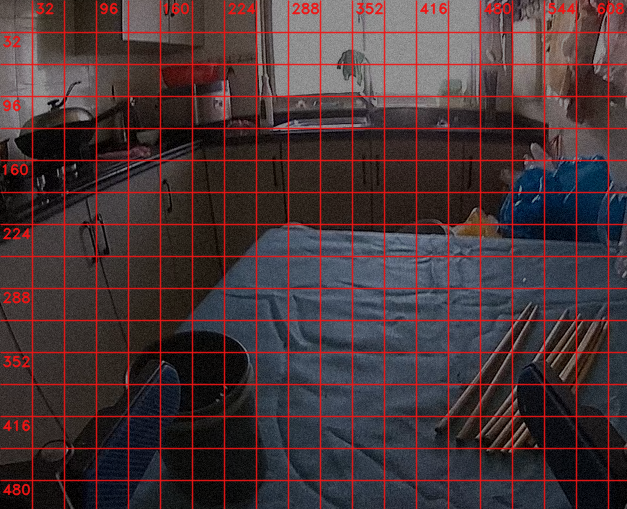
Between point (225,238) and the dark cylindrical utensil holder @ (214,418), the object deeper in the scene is point (225,238).
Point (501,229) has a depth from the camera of 0.93 m.
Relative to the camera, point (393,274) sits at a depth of 0.54 m.
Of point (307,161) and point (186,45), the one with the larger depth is point (186,45).
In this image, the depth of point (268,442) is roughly 0.29 m.
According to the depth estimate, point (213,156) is 1.68 m from the camera.
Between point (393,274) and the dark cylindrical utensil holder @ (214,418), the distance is 0.38 m.
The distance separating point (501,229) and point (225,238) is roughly 1.27 m.
